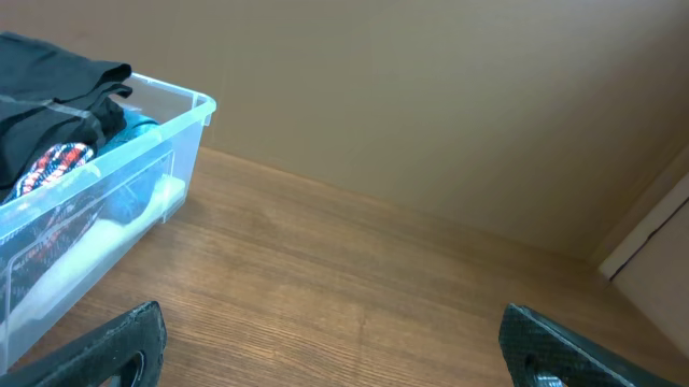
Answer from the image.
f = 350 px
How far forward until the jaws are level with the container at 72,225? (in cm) 13.8
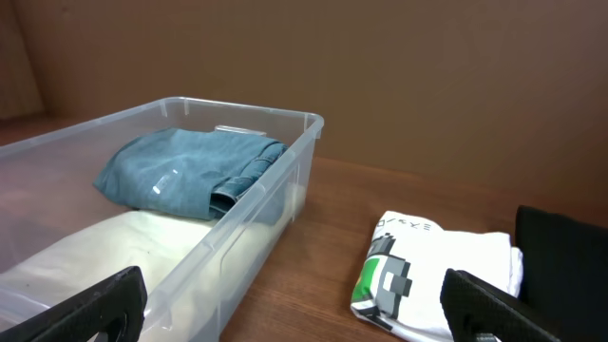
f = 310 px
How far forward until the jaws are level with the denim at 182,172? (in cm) 27.2
